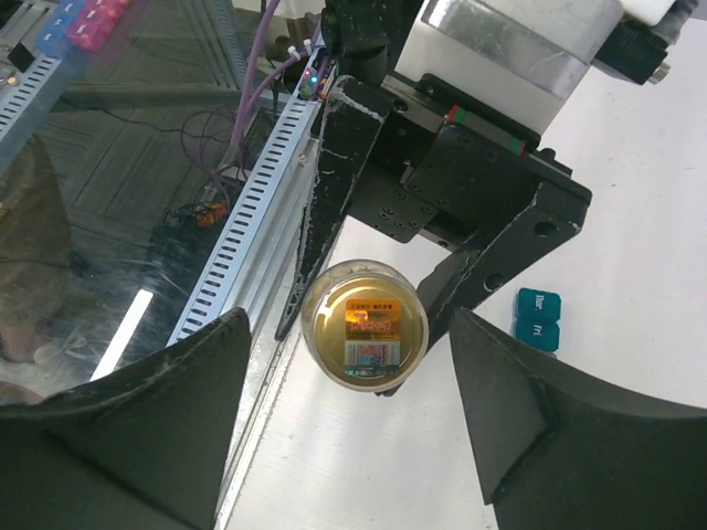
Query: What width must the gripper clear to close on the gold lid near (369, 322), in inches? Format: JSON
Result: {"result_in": 1.6}
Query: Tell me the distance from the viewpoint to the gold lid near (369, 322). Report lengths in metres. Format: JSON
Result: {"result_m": 0.140}
